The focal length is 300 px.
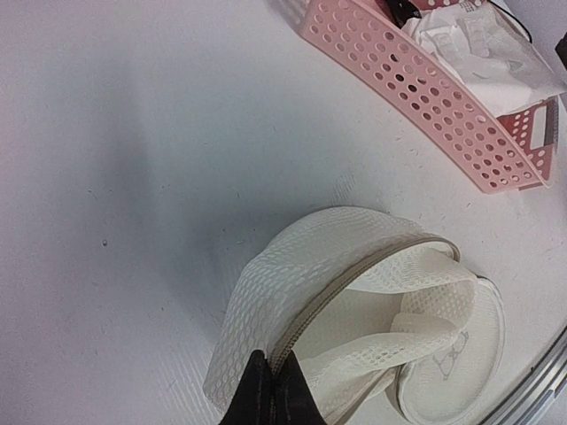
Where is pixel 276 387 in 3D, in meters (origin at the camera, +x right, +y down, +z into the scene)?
(0.000, 0.050, 0.075)

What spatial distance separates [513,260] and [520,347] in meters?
0.12

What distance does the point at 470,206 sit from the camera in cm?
27.3

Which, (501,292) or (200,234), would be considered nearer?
(200,234)

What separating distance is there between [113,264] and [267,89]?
19.0cm

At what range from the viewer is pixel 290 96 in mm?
253

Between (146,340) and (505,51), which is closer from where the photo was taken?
(146,340)

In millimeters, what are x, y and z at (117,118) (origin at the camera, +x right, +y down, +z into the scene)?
(-131, -74, 220)

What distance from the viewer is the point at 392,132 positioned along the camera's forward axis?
0.877ft

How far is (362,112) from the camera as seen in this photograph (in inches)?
10.41

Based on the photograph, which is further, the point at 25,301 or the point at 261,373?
the point at 25,301

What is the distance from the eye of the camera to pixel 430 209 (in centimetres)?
26.1

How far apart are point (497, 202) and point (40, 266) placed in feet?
1.49

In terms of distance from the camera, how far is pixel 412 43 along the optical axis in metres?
0.19

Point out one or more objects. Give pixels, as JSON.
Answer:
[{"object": "bag", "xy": [310, 257]}]

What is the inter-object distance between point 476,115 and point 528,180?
8.6cm

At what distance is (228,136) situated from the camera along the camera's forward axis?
235 mm

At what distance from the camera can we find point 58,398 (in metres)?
0.17
